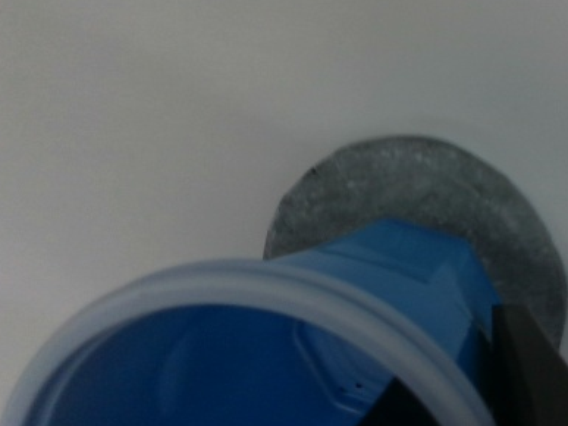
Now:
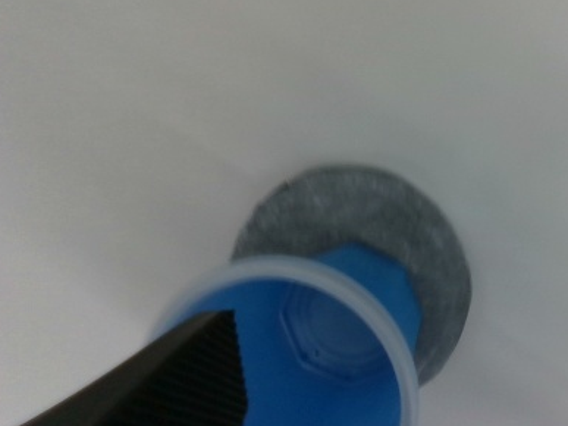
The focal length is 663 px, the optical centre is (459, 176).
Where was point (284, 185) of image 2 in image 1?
[311, 171]
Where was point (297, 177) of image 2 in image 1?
[326, 159]
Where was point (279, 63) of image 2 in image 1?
[287, 18]
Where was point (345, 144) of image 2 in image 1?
[379, 109]
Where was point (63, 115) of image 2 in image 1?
[69, 119]
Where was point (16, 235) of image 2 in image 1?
[43, 264]
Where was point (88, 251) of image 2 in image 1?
[115, 276]
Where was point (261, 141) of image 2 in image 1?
[280, 120]
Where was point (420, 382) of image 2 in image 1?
hidden
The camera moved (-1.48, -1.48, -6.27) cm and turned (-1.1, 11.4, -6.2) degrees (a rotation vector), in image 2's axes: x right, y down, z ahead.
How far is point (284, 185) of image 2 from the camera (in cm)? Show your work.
Match in image 1: (311, 171)
Lens distortion: small
With the camera's turn undone = (311, 171) rotated by (1.1, -11.4, 6.2) degrees = (166, 133)
Disparity in x = 166 - 284 = -118 px
Pixels from centre = 166 - 459 = -293 px
Depth = (focal length * move right - pixels from centre * move ahead) / disparity = (663 * (-1.48) - (-293) * (-6.27)) / (-118) = (-981.24 - 1837.11) / (-118) = -2818.35 / (-118) = 23.9 cm
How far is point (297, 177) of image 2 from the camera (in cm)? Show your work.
Match in image 1: (326, 159)
Lens distortion: small
With the camera's turn undone = (326, 159) rotated by (1.1, -11.4, 6.2) degrees = (185, 122)
Disparity in x = 185 - 297 = -112 px
Pixels from centre = 185 - 459 = -274 px
Depth = (focal length * move right - pixels from centre * move ahead) / disparity = (663 * (-1.48) - (-274) * (-6.27)) / (-112) = (-981.24 - 1717.98) / (-112) = -2699.22 / (-112) = 24.1 cm
